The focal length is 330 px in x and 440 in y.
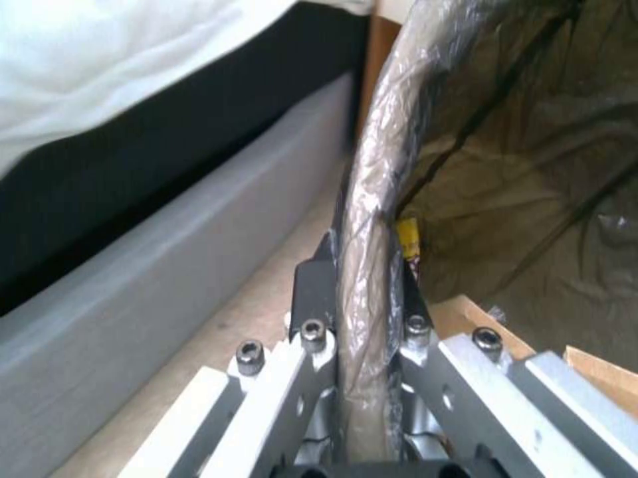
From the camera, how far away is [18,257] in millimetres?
340

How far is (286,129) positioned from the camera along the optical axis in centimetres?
58.5

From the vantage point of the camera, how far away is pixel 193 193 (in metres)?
0.475

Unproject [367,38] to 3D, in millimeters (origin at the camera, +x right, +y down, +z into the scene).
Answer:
(97, -312, 666)

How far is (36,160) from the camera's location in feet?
1.038

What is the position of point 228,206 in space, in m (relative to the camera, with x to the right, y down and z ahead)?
(-0.142, -0.042, 0.515)

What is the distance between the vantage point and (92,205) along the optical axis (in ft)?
1.243

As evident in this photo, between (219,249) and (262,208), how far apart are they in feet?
0.337

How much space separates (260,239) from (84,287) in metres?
0.293

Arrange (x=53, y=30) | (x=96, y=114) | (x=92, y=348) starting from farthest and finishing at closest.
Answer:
(x=92, y=348) → (x=96, y=114) → (x=53, y=30)

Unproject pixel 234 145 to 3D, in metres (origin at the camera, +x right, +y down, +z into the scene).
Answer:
(-0.134, -0.114, 0.516)

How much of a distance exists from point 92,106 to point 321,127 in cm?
43.0

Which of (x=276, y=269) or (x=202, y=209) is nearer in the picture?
(x=202, y=209)

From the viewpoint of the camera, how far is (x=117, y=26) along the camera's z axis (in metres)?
0.291

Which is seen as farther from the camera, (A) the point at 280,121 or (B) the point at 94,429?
(A) the point at 280,121

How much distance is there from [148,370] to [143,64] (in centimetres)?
34.9

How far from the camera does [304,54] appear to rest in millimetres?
558

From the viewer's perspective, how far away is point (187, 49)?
0.347 meters

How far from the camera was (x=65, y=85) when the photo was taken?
0.944ft

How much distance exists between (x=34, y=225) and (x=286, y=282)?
38.5 cm

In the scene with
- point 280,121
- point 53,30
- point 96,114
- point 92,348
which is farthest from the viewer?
point 280,121

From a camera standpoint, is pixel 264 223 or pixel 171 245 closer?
pixel 171 245

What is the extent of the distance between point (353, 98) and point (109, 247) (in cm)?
54.2
